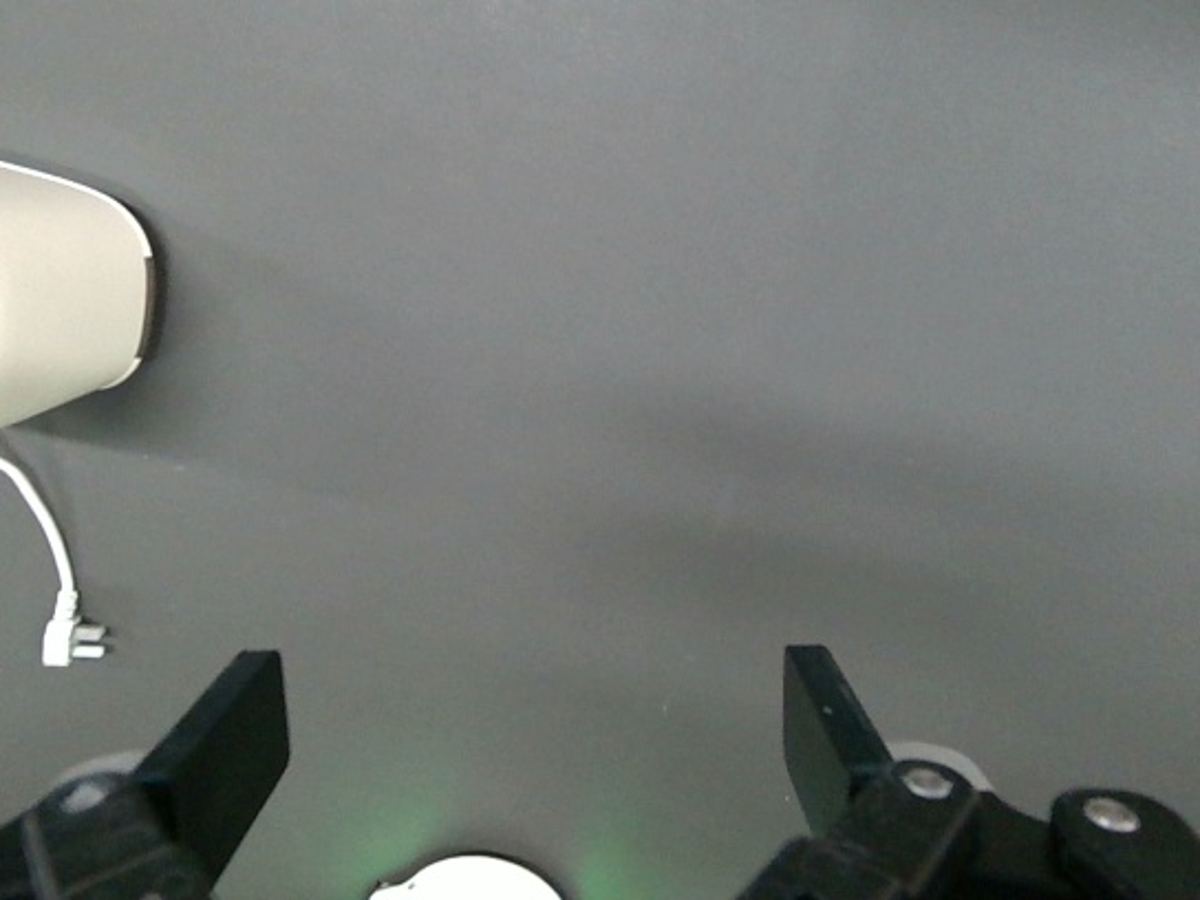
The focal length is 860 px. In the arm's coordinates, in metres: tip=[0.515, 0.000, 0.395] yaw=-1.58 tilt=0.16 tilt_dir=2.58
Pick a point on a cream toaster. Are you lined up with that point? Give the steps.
Cream toaster: at (1, 294)
Where the gripper would land: (629, 334)
Offset right in the picture ≈ -0.315 m
Offset up in the picture ≈ 0.047 m
Picture right, in the arm's axes = (cos(yaw), sin(yaw)) = (cos(-1.58), sin(-1.58)) = (-0.009, -1.000)
Picture up, in the arm's axes = (-sin(yaw), cos(yaw)) = (1.000, -0.009)
Move = offset right × picture right + offset up × picture up = -0.315 × (-0.009, -1.000) + 0.047 × (1.000, -0.009) = (0.050, 0.315) m
Target = tip + move = (0.515, 0.000) + (0.050, 0.315) = (0.565, 0.315) m
Length of the move = √(0.050² + 0.315²) = 0.319 m
Lined up (within 0.02 m)? 0.319 ≥ 0.02, so no
